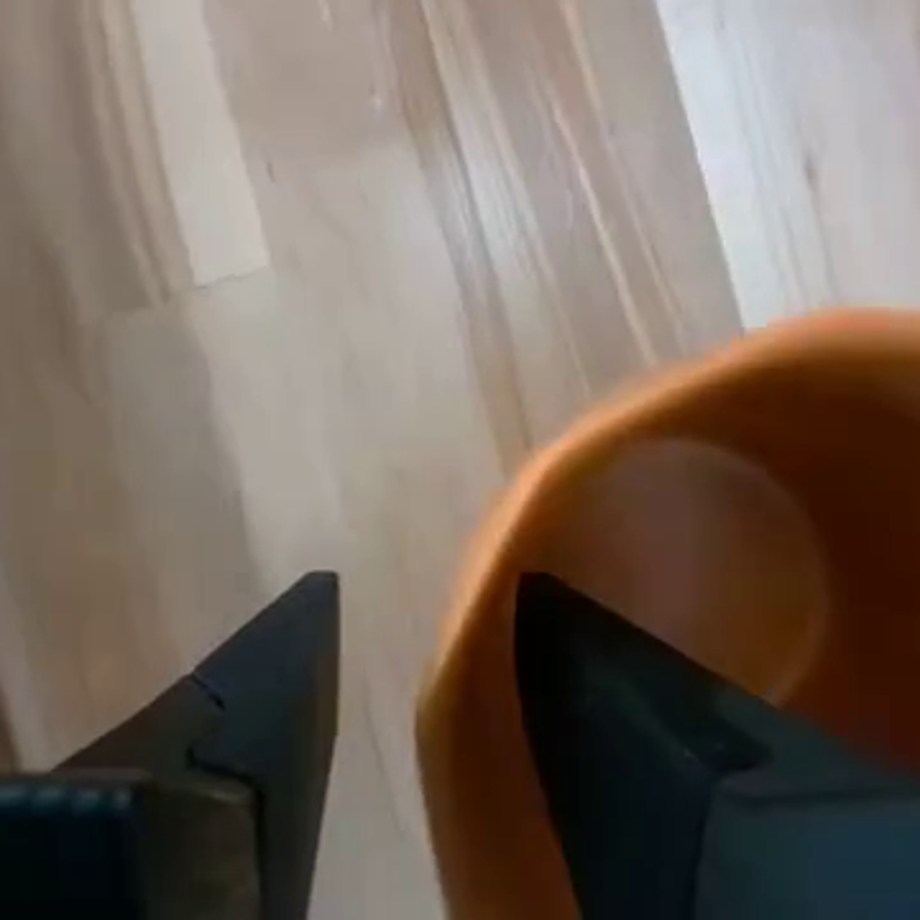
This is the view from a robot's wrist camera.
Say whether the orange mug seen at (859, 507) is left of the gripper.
nope
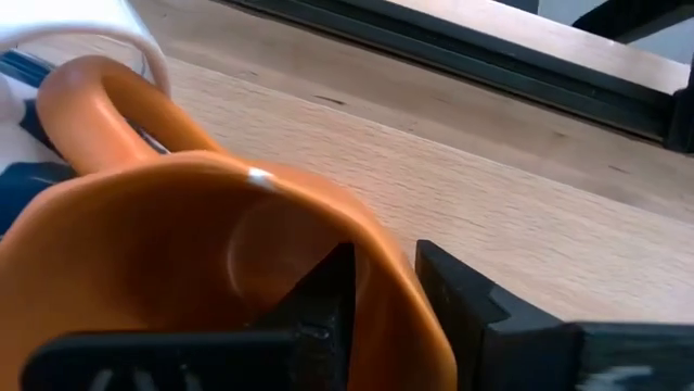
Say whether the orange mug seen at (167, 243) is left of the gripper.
yep
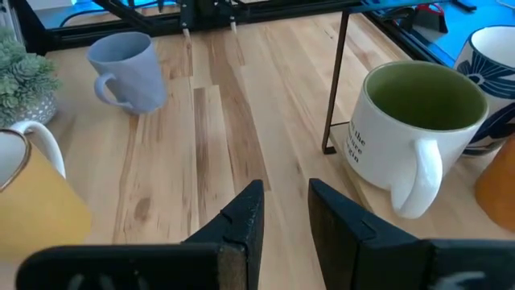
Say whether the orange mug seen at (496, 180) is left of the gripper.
nope
